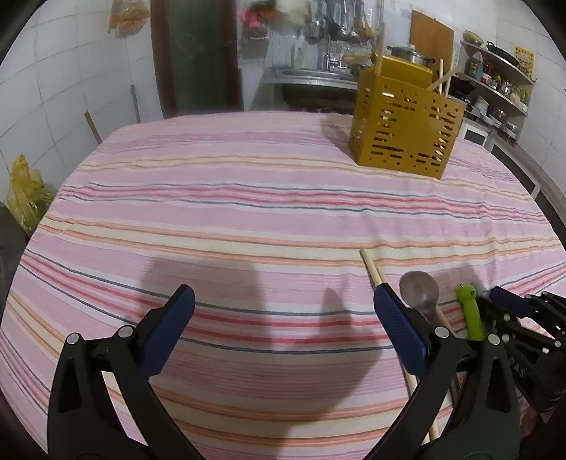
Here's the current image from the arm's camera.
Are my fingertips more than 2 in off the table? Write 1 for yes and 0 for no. 0
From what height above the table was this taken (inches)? 5.7 in
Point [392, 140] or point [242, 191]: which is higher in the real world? Point [392, 140]
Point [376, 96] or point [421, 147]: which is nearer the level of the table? Point [421, 147]
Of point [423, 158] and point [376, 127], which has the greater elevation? Point [376, 127]
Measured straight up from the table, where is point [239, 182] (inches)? 0.0 in
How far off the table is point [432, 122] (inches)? 3.3 in
